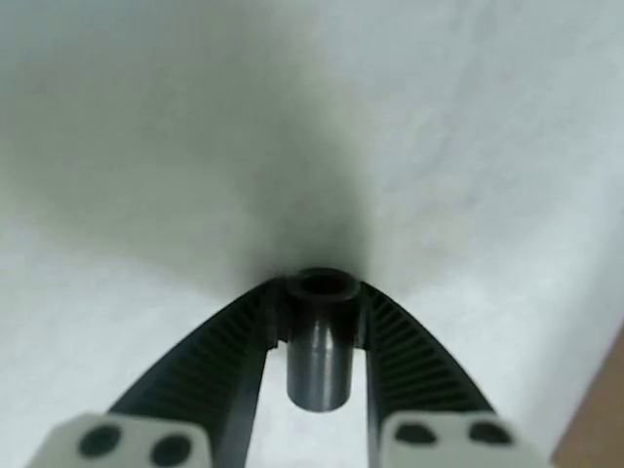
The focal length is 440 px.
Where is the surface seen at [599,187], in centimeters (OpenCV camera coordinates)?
(8.5, -1.4, 13.5)

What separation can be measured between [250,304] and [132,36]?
71 millimetres

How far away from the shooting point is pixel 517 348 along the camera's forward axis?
154 millimetres

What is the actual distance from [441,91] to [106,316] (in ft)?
0.376

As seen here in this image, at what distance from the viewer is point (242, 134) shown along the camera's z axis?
0.115 metres

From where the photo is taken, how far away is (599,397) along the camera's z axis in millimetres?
158

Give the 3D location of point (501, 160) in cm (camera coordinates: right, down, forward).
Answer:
(5.3, -2.2, 12.8)

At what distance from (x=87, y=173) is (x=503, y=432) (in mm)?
111

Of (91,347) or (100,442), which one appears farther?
(91,347)

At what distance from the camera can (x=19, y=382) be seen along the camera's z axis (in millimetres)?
133

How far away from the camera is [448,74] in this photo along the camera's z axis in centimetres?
11.7

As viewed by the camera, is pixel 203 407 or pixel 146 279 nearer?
pixel 203 407

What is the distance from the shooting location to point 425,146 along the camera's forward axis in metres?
0.124

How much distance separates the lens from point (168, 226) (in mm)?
122

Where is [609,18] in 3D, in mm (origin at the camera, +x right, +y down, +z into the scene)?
(78, -58, 117)

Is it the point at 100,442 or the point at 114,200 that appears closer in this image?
the point at 100,442

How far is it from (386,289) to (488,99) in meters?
0.063

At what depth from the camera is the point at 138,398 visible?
0.288 ft

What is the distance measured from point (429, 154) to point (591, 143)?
0.161ft

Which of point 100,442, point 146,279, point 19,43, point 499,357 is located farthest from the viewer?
point 499,357

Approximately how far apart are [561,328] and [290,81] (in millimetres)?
123

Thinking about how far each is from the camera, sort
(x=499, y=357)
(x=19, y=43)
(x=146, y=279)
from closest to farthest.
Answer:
1. (x=19, y=43)
2. (x=146, y=279)
3. (x=499, y=357)

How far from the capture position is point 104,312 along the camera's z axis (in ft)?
0.423
